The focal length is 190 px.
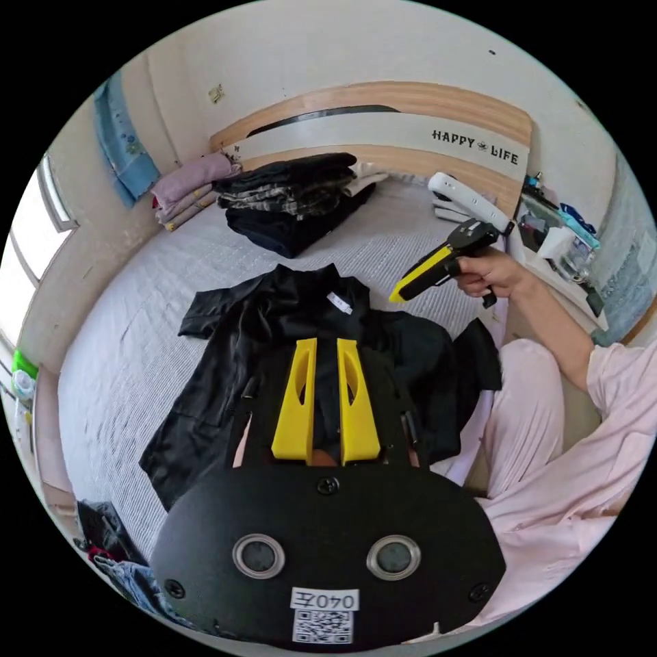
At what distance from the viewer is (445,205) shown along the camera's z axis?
1.806 ft

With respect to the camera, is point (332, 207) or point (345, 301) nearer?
point (345, 301)

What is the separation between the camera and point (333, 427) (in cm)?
27.1

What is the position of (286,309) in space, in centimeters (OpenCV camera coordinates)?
(-9.2, -4.9, 37.2)

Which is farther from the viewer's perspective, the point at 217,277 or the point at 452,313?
the point at 217,277

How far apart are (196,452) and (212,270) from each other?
0.560 metres

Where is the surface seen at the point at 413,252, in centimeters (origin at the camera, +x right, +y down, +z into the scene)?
(22.1, -22.6, 47.4)

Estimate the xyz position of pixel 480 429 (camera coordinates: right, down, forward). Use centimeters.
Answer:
(25.6, 16.4, 25.1)

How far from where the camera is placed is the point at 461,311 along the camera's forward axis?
364mm

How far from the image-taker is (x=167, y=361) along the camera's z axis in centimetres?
40.0

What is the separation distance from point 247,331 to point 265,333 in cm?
3.6

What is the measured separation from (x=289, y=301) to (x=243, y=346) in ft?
0.414

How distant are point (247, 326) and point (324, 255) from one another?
0.957 ft

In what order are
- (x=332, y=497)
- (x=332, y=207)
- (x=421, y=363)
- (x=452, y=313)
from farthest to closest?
(x=332, y=207)
(x=452, y=313)
(x=421, y=363)
(x=332, y=497)

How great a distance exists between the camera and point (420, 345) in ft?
0.999

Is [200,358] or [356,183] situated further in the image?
[356,183]

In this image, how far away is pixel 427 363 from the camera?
0.934 ft

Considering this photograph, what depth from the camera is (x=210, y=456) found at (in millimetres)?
261

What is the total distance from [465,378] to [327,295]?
312 millimetres

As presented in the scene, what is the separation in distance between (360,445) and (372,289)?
394 millimetres

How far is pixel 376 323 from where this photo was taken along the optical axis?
13.63 inches

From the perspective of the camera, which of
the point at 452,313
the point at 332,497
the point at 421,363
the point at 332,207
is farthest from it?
the point at 332,207

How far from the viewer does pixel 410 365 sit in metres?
0.294
